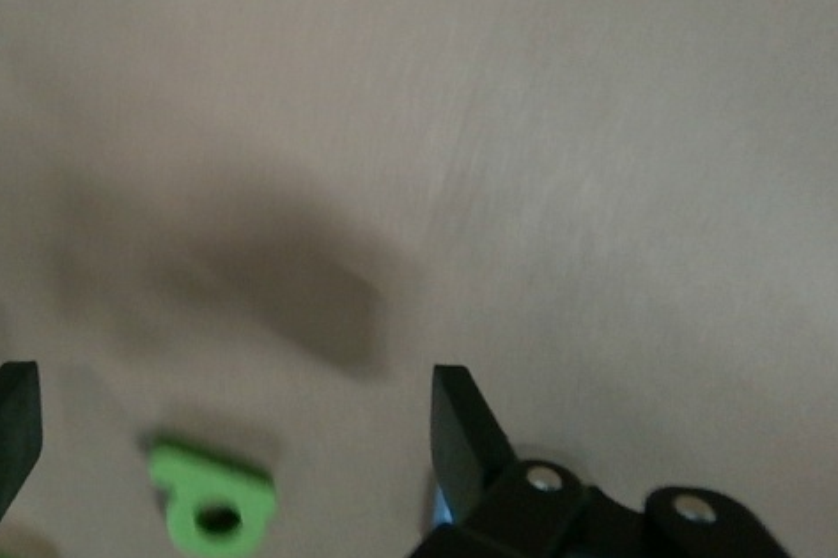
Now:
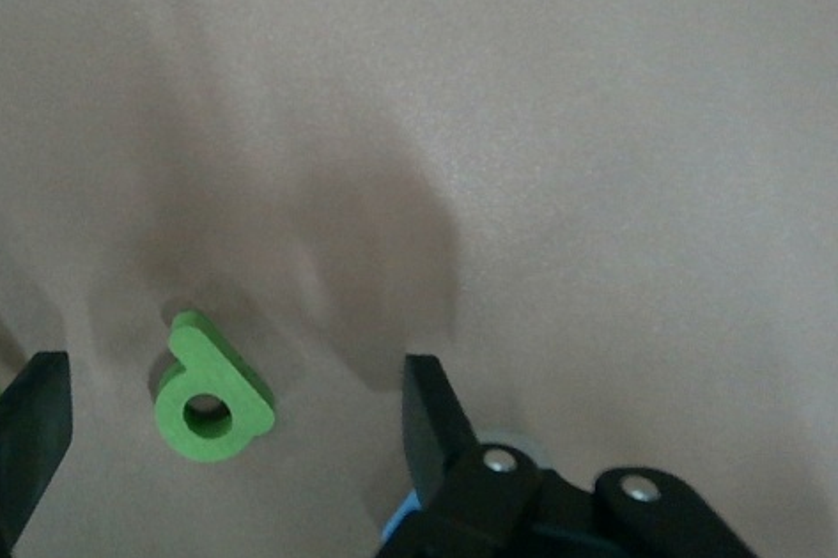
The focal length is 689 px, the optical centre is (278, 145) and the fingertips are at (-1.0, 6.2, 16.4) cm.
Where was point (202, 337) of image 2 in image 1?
[184, 454]
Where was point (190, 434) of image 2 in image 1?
[206, 546]
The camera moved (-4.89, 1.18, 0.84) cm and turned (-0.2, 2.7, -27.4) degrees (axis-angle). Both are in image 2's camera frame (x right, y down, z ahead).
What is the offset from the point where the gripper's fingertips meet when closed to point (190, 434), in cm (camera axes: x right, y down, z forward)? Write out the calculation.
Match in image 1: (206, 546)
Lens distortion: small
With the camera's turn undone = (206, 546) rotated by (0.2, -2.7, 27.4) degrees = (-4, 461)
Parallax in x = -4 - 190 = -194 px
Pixels from centre = -4 - 278 = -282 px
Depth = (focal length · move right - pixels from centre · move ahead) / parallax = (689 · (-4.89) - (-282) · 0.84) / (-194) = (-3369.21 - (-236.88)) / (-194) = -3132.33 / (-194) = 16.1 cm
Right of the camera = (x - centre x) · depth / focal length = (190 - 278) · 16.1 / 689 = -2.1 cm
Down from the camera = (y - centre y) · depth / focal length = (434 - 145) · 16.1 / 689 = 6.8 cm
From the fingertips = (right, down, depth) - fingertips = (-2.1, 6.8, 16.1) - (-1.0, 6.2, 16.4) = (-1.1, 0.6, -0.3) cm
Between the fingers? yes
